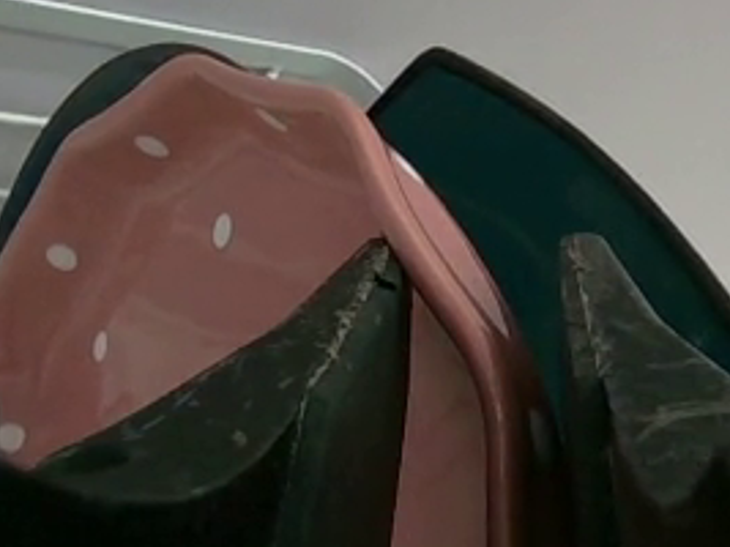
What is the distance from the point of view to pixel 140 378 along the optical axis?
0.640 feet

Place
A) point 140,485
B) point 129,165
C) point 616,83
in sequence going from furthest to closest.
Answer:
point 616,83 → point 129,165 → point 140,485

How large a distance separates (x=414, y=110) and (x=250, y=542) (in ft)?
0.658

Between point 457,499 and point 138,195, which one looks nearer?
point 457,499

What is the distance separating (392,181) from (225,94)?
0.045m

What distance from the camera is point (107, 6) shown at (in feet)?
0.957

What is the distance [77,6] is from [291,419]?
8.91 inches

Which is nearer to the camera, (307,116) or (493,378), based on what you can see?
(493,378)

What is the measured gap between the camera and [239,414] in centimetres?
8.9

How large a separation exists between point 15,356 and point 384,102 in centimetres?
10.7

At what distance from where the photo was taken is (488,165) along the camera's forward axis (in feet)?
0.788

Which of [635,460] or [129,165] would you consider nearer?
[635,460]

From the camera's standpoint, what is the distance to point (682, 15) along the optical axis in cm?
34.7

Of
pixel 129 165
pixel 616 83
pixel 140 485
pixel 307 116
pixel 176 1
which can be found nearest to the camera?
pixel 140 485

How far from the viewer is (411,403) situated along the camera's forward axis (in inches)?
5.49

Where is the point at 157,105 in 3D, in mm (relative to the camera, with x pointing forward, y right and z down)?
(183, -34, -28)

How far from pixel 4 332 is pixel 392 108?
105 mm

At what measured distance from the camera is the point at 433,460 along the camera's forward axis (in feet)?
0.448

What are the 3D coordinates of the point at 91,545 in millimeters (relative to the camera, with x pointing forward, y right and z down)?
(50, -12, 12)

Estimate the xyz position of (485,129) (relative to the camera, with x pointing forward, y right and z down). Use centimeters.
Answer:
(24.3, 2.8, -3.3)

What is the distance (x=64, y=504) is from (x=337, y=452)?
0.053 m

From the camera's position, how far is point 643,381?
0.298 feet

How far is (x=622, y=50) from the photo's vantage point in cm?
35.6
